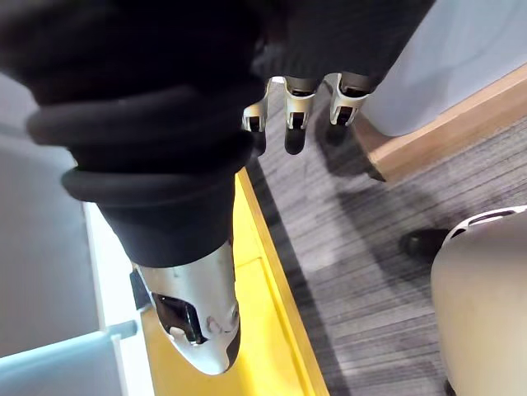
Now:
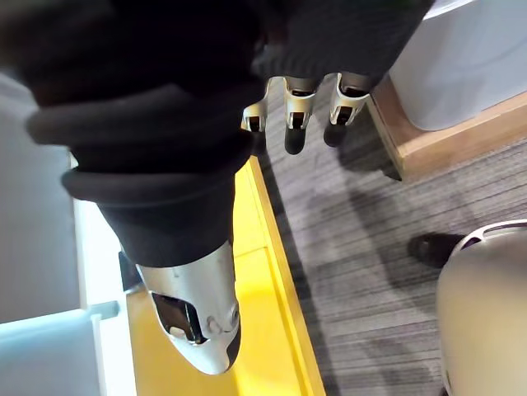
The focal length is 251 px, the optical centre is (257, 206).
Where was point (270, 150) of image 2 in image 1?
[263, 163]
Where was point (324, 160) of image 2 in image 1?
[312, 168]
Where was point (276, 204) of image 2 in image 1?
[270, 215]
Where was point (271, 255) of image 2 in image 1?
[266, 265]
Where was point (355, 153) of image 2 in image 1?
[340, 160]
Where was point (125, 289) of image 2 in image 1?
[138, 307]
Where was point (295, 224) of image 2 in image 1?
[292, 232]
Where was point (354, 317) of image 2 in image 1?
[355, 317]
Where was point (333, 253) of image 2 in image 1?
[330, 256]
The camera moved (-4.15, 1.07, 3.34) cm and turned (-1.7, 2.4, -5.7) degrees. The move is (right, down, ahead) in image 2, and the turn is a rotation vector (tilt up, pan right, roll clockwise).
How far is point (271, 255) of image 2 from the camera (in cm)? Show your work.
In image 1: (266, 265)
Lens distortion: small
With the camera's turn undone = (266, 265) rotated by (1.7, -2.4, 5.7) degrees = (250, 257)
Shift in x = 250 − 271 = -21 px
Pixels from centre = 250 − 257 = -7 px
Depth = (focal length × move right − pixels from centre × move ahead) / shift = (251 × (-4.15) − (-7) × 3.34) / (-21) = (-1041.65 − (-23.38)) / (-21) = -1018.27 / (-21) = 48.5 cm
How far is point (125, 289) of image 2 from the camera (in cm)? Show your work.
In image 1: (138, 307)
Lens distortion: small
With the camera's turn undone = (138, 307) rotated by (1.7, -2.4, 5.7) degrees = (117, 288)
Shift in x = 117 − 125 = -8 px, too small to triangulate
Depth by eye ≈ 59.9 cm
